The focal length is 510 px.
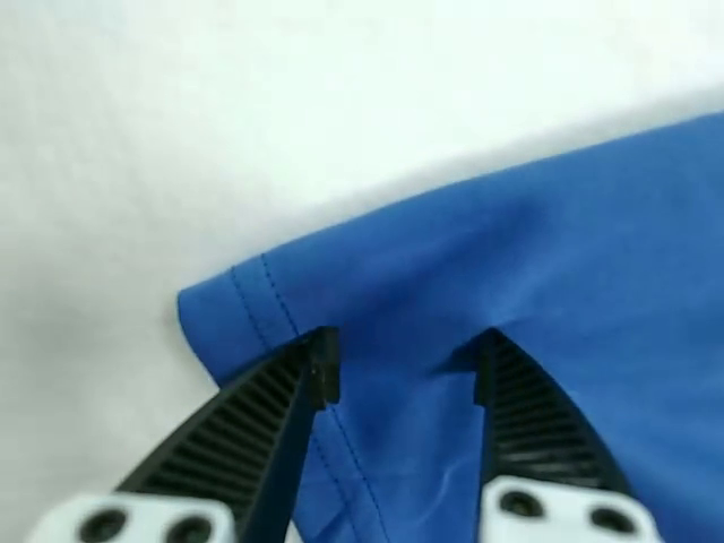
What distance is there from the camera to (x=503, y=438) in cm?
9.2

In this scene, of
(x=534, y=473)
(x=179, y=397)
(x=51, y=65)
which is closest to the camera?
(x=534, y=473)

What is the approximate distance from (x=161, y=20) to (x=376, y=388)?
10.3cm

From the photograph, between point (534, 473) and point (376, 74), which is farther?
point (376, 74)

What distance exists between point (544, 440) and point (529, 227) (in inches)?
2.10

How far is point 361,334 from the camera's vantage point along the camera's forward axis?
0.434 feet

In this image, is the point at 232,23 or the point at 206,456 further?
the point at 232,23

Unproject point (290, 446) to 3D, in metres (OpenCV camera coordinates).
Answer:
(-0.014, 0.035, 0.102)

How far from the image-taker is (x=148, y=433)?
0.14 m

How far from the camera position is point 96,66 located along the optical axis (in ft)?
0.38

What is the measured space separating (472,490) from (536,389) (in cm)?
6.0

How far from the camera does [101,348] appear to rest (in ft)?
0.43

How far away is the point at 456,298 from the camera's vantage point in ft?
0.42

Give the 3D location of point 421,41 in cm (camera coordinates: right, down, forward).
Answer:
(1.4, -5.5, 12.3)

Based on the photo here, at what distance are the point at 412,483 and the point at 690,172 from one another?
0.359 ft

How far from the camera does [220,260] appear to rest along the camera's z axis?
0.13m

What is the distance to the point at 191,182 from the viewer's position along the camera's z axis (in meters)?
0.12

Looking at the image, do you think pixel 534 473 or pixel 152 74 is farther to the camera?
pixel 152 74

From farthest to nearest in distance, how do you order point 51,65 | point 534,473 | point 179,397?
point 179,397
point 51,65
point 534,473

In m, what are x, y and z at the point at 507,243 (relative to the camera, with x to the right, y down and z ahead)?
(0.036, -0.007, 0.125)

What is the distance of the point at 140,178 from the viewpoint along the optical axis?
0.12 m

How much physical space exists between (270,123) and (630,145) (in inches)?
3.38

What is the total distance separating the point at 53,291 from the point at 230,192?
0.05 m
